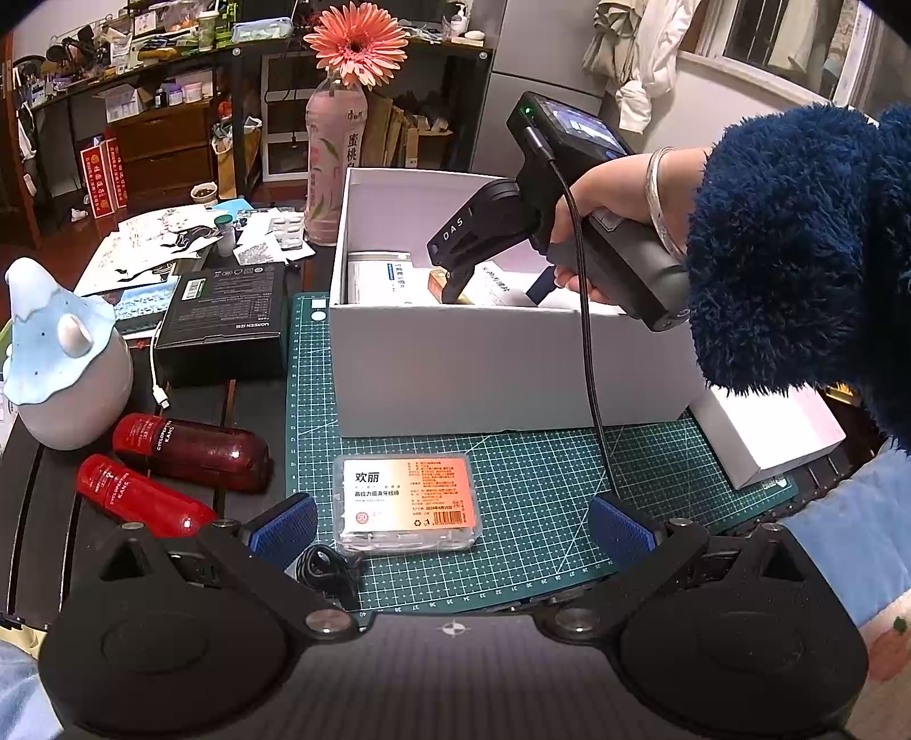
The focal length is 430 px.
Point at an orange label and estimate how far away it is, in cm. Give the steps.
Location: (397, 494)
Edges: (344, 496), (470, 492)
Apparent size = √((470 − 344)² + (496 − 492)²) = 126 px
True size ≈ 7.2 cm
Depth = focal length × true size ÷ apparent size = 430 × 7.2 ÷ 126 = 24.6 cm
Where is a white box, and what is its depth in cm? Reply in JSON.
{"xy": [760, 438], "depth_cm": 35.1}
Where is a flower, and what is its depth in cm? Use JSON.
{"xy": [362, 42], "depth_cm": 28.4}
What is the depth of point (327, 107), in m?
0.326
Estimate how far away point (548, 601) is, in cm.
23.1
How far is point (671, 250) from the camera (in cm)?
19.0
